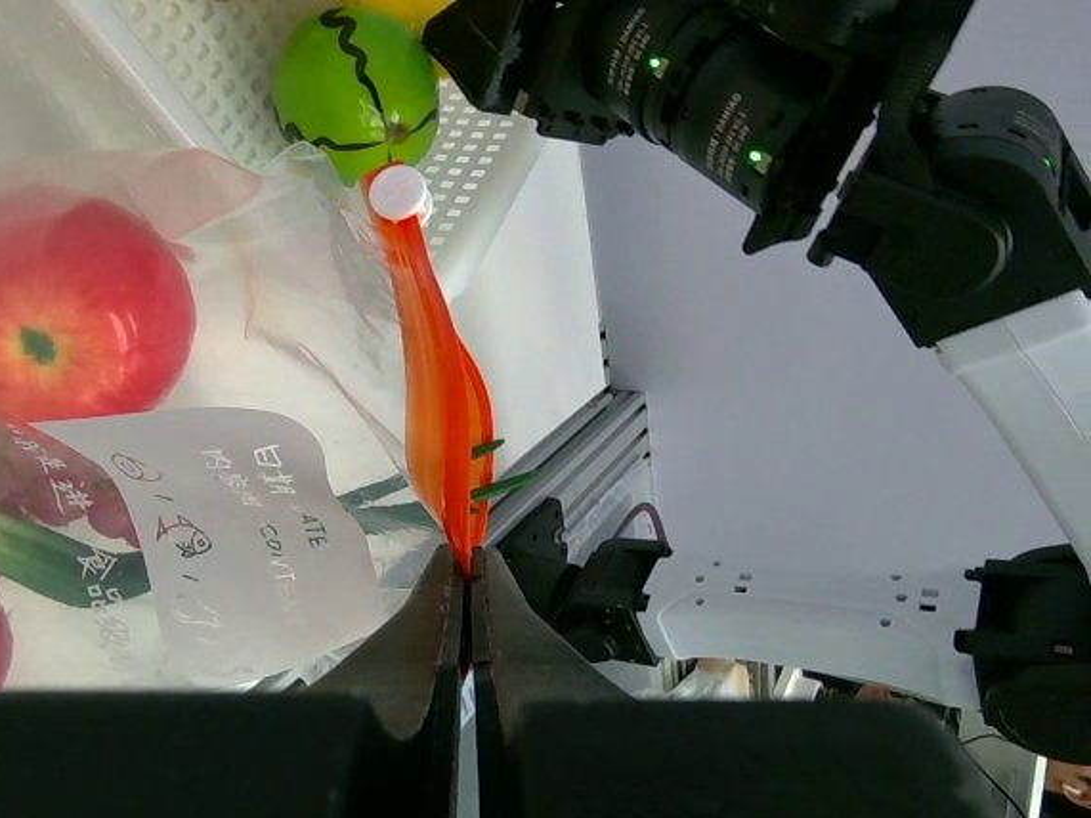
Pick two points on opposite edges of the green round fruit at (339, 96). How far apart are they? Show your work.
Real span ≈ 7.9 cm
Opposite edges: (277, 116), (432, 68)
Span in pixels = √((432 − 277)² + (116 − 68)²) = 162 px
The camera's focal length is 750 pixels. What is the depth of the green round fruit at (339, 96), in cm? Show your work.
Depth = focal length × real span ÷ span in pixels = 750 × 7.9 ÷ 162 = 36.6 cm
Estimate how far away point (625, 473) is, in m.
0.810
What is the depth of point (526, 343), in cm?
61.8
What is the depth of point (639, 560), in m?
0.541
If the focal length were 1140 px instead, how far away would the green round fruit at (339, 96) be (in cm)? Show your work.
Depth = focal length × real span ÷ span in pixels = 1140 × 7.9 ÷ 162 = 55.6 cm
